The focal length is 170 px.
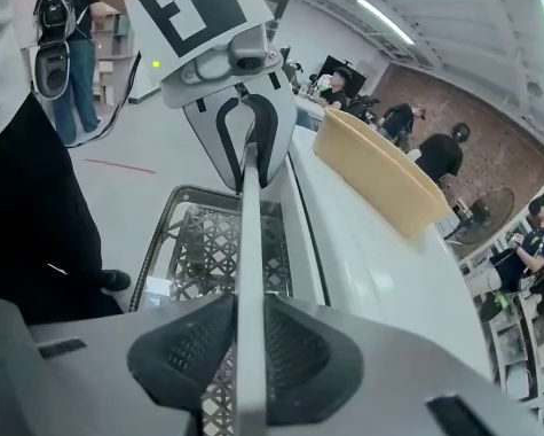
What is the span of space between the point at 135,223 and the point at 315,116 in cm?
170.7

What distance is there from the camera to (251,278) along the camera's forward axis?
0.357 feet

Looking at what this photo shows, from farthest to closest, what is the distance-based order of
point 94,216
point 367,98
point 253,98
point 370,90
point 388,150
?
point 370,90 > point 367,98 > point 94,216 > point 388,150 > point 253,98

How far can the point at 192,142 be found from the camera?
5.586 ft

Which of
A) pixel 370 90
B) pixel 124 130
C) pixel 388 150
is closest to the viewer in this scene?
pixel 388 150

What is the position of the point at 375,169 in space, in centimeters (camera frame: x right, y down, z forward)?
(9.5, -4.4, 14.6)

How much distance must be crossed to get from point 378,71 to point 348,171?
231.87 inches

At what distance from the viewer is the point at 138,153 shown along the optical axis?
1.317 meters

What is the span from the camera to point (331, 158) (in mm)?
173

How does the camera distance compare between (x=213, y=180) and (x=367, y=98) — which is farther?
(x=367, y=98)

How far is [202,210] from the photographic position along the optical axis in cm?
43.5

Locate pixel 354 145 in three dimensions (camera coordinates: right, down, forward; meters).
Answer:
(0.079, -0.068, 0.151)

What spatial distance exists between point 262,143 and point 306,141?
63 millimetres

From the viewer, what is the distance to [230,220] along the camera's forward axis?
1.472ft

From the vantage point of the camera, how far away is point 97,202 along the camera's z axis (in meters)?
0.909

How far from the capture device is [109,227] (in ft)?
2.858

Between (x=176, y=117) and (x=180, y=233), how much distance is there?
2341 mm

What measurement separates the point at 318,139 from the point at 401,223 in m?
0.118

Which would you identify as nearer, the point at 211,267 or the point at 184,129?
the point at 211,267

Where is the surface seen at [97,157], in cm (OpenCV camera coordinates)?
(-159.9, -55.5, 109.6)

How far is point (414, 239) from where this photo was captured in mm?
151

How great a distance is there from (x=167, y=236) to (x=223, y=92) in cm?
33.6

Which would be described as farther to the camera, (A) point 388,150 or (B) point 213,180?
(B) point 213,180
